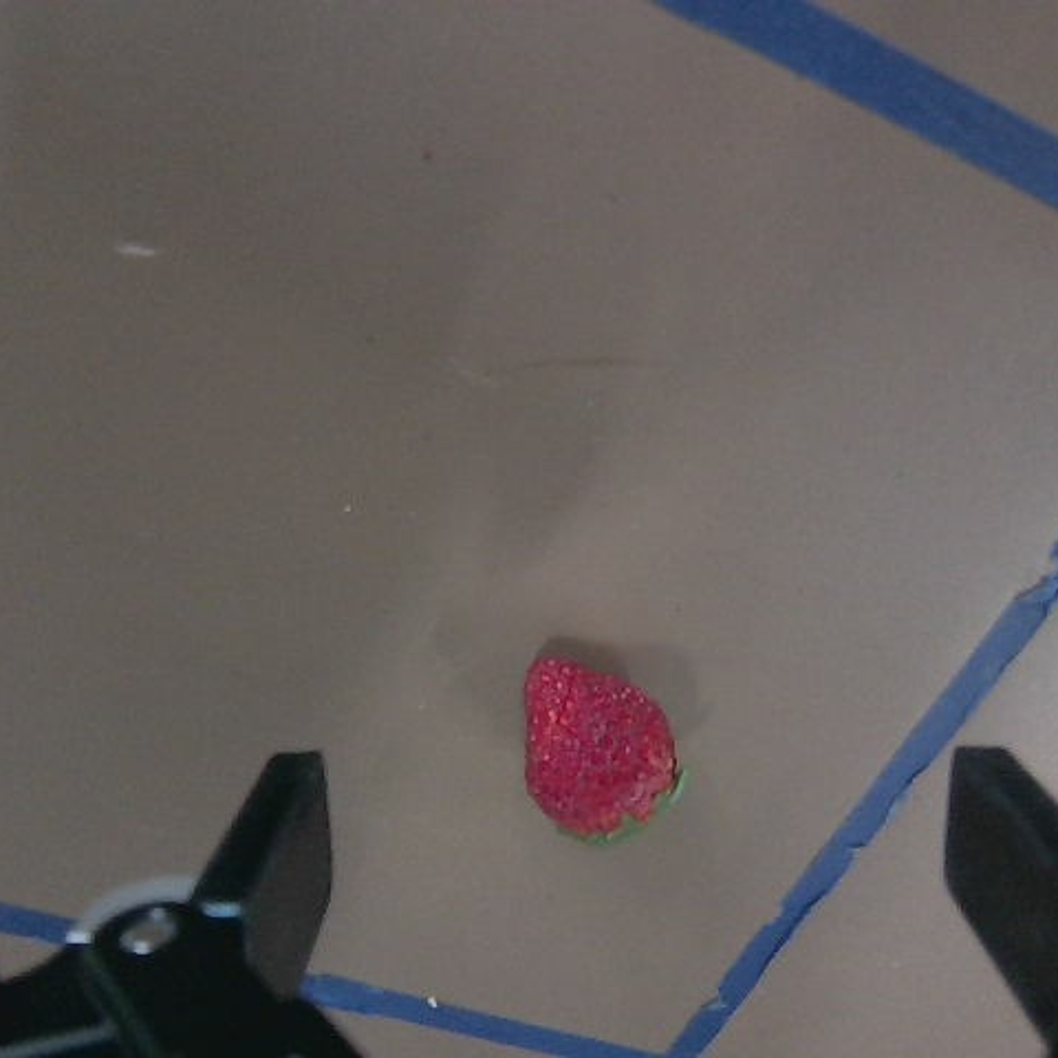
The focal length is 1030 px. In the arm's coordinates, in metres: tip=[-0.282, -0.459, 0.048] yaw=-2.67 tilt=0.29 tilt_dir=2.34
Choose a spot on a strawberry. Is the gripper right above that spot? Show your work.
Strawberry: pixel (602, 770)
Spot straight below the gripper: (597, 593)
Error right in the picture: about -0.001 m
Error up in the picture: about -0.024 m
Picture right, in the arm's axes = (cos(yaw), sin(yaw)) = (cos(-2.67), sin(-2.67)) = (-0.891, -0.454)
Picture up, in the arm's axes = (-sin(yaw), cos(yaw)) = (0.454, -0.891)
Move = error right * picture right + error up * picture up = -0.001 * (-0.891, -0.454) + (-0.024) * (0.454, -0.891) = (-0.010, 0.022) m
Goal = tip + move = (-0.282, -0.459) + (-0.010, 0.022) = (-0.292, -0.437) m
Length of the move = sqrt((-0.010)^2 + 0.022^2) = 0.024 m
Lined up (within 0.02 m)? 0.024 >= 0.02, so no
